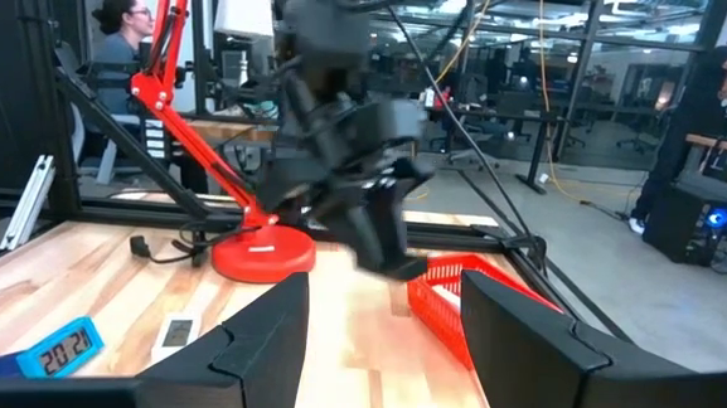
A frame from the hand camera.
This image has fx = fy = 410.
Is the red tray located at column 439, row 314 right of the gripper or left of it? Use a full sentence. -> Horizontally, the red tray located at column 439, row 314 is offset from the gripper to the right.
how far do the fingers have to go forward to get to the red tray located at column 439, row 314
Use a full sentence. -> The along-axis distance from the fingertips to the red tray located at column 439, row 314 works out to 11.4 inches.
